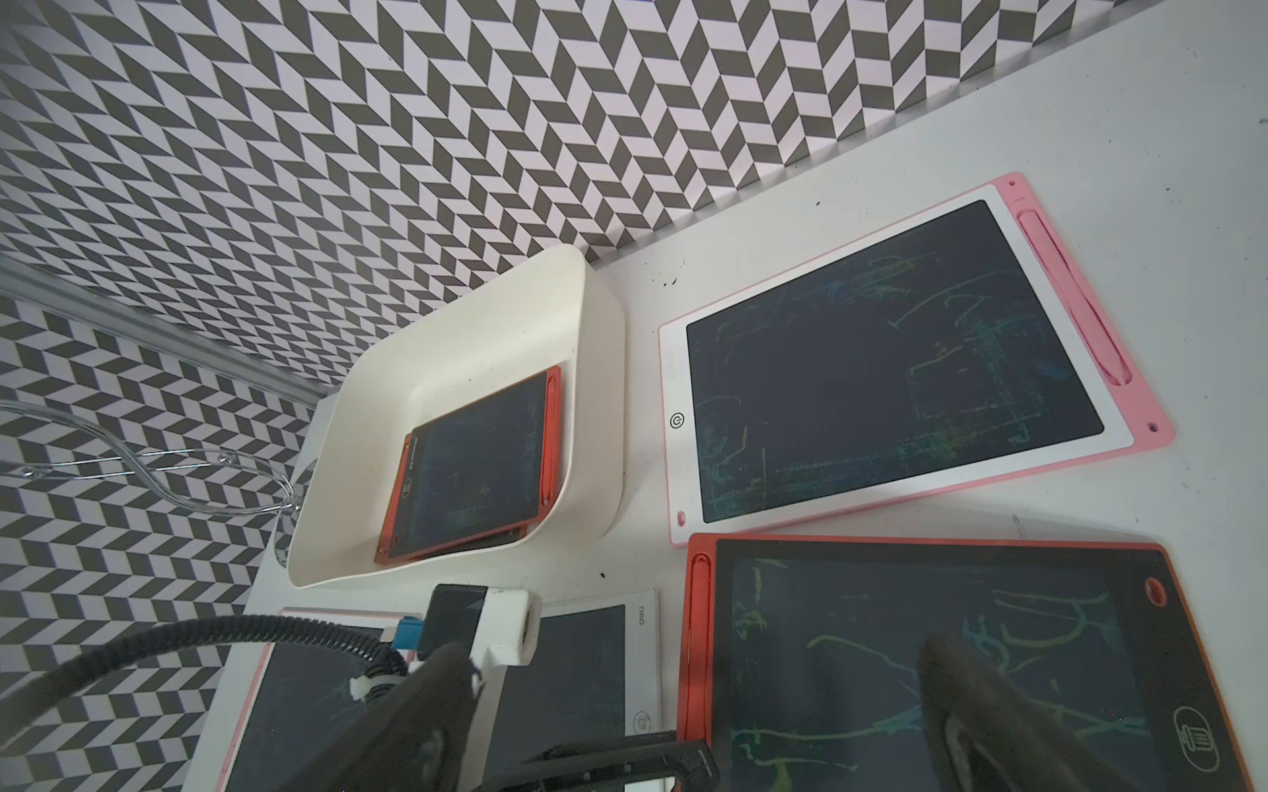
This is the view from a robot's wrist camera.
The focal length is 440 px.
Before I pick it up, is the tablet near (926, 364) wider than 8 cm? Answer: yes
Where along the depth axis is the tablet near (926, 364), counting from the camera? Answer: Its depth is about 11.4 in.
